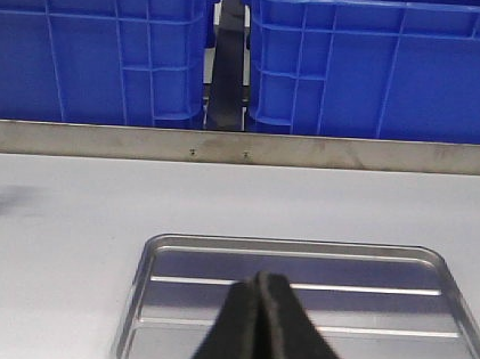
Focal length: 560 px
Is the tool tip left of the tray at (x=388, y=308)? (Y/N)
Y.
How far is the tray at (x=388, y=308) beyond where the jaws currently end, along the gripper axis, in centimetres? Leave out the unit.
22.8
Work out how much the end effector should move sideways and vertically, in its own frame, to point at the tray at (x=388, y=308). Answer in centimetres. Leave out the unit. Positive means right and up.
[9.3, -15.5]
